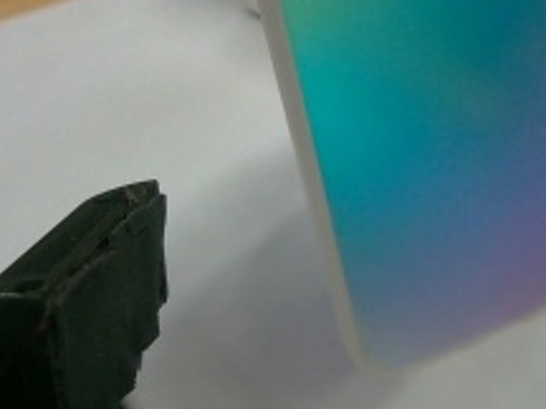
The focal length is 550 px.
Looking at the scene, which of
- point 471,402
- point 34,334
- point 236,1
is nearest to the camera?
point 34,334

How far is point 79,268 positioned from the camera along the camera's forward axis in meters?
0.07

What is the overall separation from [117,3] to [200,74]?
110 millimetres

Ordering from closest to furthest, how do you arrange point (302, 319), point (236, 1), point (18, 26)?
point (302, 319) < point (18, 26) < point (236, 1)

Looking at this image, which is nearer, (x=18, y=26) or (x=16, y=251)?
(x=16, y=251)

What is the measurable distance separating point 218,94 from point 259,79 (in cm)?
3.0

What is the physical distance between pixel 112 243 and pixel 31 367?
1.9 cm

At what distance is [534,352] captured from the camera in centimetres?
22.3

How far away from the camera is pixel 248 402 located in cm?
20.6

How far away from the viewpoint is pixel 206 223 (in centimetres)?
26.6

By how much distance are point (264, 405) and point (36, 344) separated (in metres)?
0.15

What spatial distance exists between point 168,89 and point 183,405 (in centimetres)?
19.9

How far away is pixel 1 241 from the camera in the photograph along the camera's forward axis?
255 mm

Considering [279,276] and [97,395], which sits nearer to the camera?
[97,395]

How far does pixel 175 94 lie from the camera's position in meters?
0.34

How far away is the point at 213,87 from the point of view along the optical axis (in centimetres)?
34.3

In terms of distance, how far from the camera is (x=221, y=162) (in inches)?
11.67

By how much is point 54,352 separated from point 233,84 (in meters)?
0.29

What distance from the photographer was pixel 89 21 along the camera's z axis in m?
0.39

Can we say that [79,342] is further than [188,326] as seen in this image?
No

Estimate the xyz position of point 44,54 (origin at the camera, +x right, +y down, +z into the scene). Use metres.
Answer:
(-0.144, -0.096, 0.360)

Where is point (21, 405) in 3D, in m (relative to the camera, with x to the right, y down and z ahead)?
(-0.029, 0.023, 0.067)

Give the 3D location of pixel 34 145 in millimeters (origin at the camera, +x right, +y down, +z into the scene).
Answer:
(-125, -31, 300)
